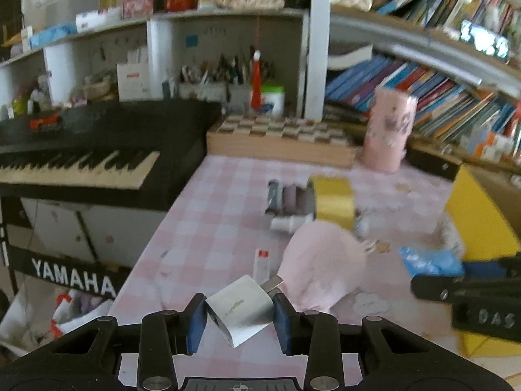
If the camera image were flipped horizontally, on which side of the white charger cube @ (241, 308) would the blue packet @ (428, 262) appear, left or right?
Left.
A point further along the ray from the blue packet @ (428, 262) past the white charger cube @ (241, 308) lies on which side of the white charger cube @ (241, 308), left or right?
Left.
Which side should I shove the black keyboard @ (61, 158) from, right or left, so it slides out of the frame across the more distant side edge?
Left.
